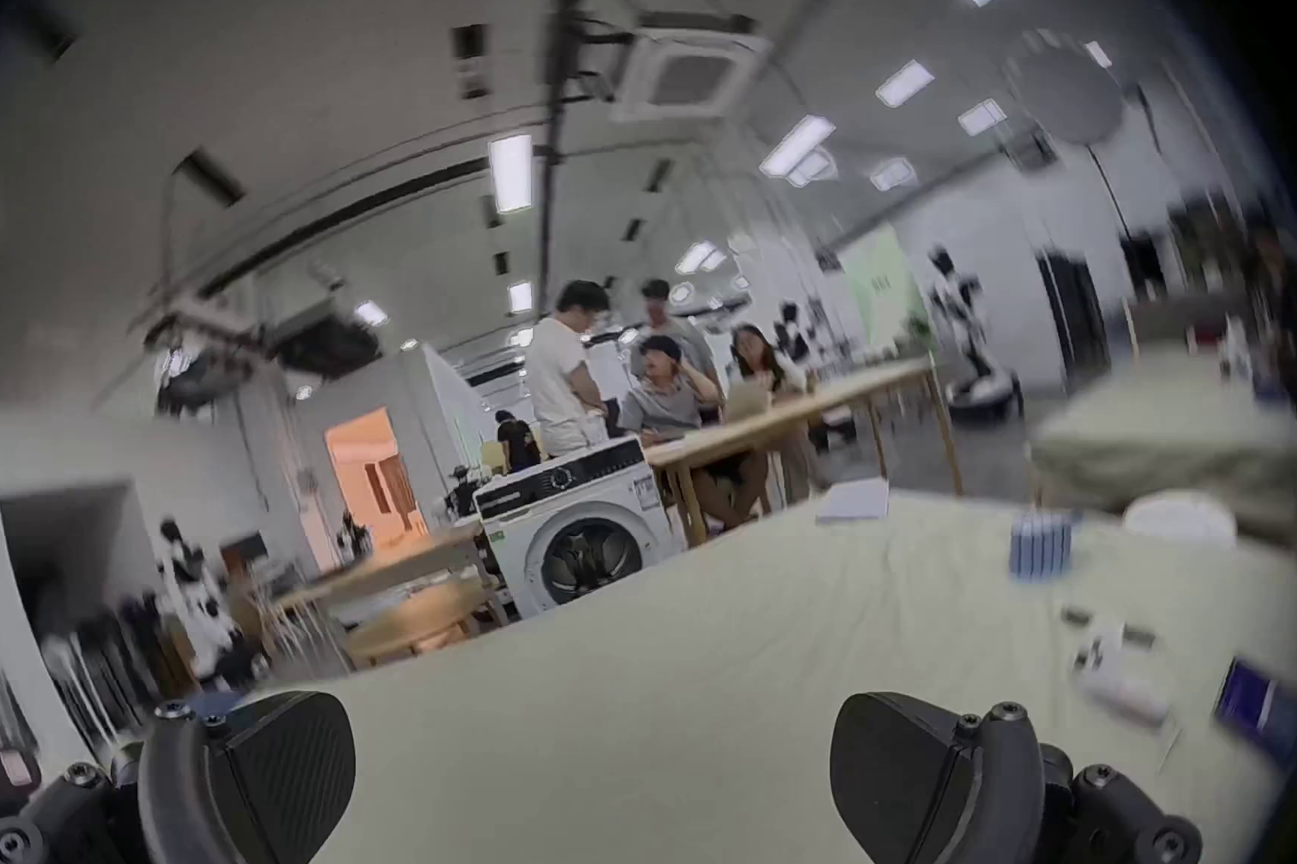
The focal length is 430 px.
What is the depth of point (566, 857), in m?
0.275
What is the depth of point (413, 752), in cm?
49.7
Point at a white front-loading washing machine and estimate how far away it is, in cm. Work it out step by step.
Position in the image: (578, 522)
Edges: (495, 554), (659, 496)
Size in pixels = √((659 − 495)² + (554 − 496)²) = 174 px
Real size ≈ 57.3 cm
Depth = focal length × real size / size in pixels = 430 × 57.3 / 174 = 141.6 cm
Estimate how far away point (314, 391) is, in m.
5.579
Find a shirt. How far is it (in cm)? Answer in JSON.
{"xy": [553, 354], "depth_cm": 194.3}
